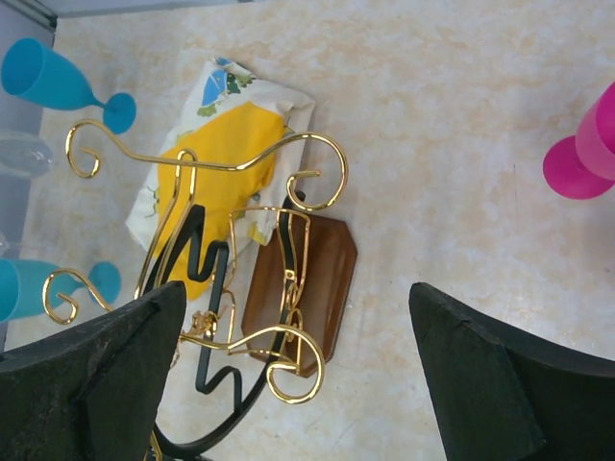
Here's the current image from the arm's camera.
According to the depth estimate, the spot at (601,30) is 42.9 centimeters from the camera.
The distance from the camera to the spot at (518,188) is 44.5 centimeters.
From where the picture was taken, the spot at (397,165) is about 49.4 centimeters away.
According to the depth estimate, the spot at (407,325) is 47.6 centimeters from the camera.
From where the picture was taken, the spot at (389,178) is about 49.6 centimeters away.
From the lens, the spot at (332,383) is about 50.1 centimeters away.
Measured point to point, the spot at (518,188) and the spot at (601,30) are 20.0 centimeters apart.
